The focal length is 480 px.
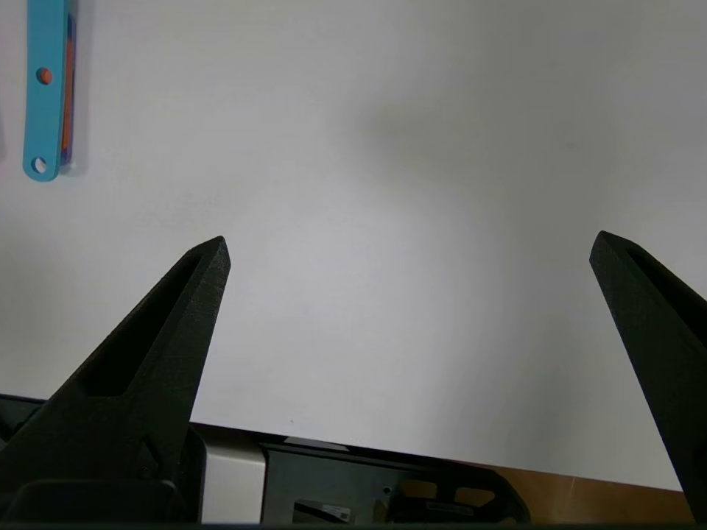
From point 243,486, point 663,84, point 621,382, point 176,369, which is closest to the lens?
point 176,369

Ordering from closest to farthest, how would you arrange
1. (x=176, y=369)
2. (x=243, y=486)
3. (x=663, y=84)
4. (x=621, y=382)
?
(x=176, y=369), (x=663, y=84), (x=621, y=382), (x=243, y=486)

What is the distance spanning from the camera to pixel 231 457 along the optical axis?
0.409 metres

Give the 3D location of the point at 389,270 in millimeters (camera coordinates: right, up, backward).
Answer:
(22, -3, -296)

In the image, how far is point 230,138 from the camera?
28.7cm

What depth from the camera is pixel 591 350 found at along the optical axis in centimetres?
29.7

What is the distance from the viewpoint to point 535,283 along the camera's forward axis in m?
0.291

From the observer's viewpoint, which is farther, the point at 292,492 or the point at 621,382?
the point at 292,492

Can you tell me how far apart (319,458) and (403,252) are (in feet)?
0.719

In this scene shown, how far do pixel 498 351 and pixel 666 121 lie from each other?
167mm

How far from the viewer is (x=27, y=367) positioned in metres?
0.328

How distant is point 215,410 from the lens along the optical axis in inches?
12.87

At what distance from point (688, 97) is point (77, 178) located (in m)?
0.362

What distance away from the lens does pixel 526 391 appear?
30.6cm

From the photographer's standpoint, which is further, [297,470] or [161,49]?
[297,470]

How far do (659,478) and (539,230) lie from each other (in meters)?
0.194

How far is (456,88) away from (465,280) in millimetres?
113

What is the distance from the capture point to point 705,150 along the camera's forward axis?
0.267 meters

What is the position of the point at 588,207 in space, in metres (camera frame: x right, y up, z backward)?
(0.140, 0.034, -0.279)

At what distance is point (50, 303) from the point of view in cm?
31.7

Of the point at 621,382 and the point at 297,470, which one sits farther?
the point at 297,470

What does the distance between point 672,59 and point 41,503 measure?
32.8 cm

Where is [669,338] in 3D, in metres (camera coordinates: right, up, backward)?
(0.062, -0.014, -0.091)
